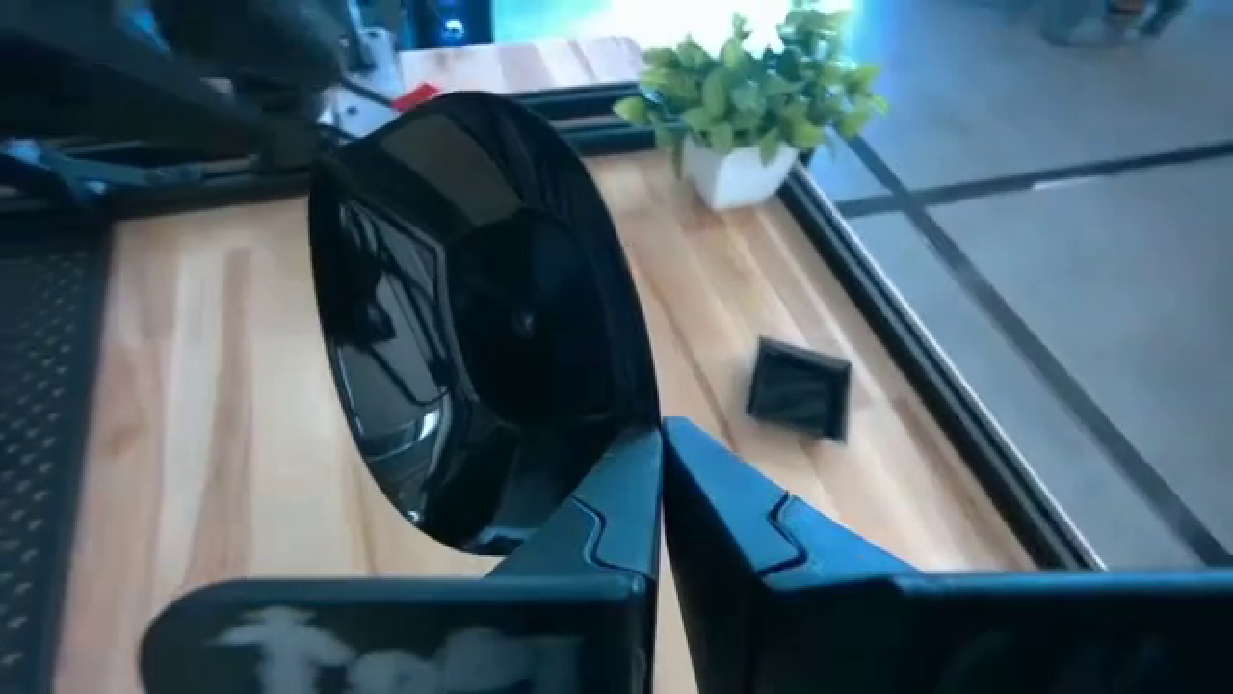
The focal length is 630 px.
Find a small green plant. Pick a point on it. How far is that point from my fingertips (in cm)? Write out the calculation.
Where the fingertips would meet: at (674, 449), depth ≈ 10.9 cm
Small green plant: at (734, 99), depth ≈ 39.6 cm
Forward = object depth − fingertip depth = 39.6 − 10.9 = 28.7 cm
Right of the fingertips ≈ 6.6 cm
Down from the fingertips ≈ -17.3 cm
Distance = √(forward² + right² + down²) = √(28.7² + 6.6² + (-17.3)²) = 34.2 cm
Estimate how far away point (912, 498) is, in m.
0.37
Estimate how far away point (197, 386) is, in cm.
36.5
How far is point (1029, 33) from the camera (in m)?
2.68
